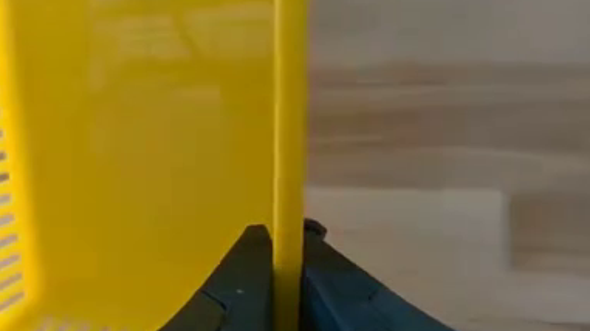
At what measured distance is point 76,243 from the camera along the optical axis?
7.69 inches

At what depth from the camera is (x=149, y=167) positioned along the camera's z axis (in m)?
0.189

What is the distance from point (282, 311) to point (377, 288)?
20 millimetres

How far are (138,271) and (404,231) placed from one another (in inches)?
4.45

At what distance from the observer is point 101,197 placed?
0.192 m

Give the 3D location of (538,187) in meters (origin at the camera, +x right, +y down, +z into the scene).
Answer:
(0.095, 0.009, 0.214)

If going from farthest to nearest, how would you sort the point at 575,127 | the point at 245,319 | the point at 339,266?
the point at 575,127
the point at 339,266
the point at 245,319

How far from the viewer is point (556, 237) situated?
0.212m

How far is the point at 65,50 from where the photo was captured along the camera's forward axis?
18.4 centimetres

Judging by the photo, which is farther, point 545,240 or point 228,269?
point 545,240

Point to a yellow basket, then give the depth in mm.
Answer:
(34, 113), 189 mm

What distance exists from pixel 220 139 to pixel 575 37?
14.5 cm

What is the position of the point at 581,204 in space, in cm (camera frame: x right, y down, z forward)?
(11.0, 1.5, 21.1)

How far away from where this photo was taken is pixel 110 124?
188 millimetres

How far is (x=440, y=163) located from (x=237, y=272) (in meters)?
0.158

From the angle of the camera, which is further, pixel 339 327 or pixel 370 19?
pixel 370 19

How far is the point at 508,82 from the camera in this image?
0.710ft

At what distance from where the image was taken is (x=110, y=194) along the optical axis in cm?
19.2
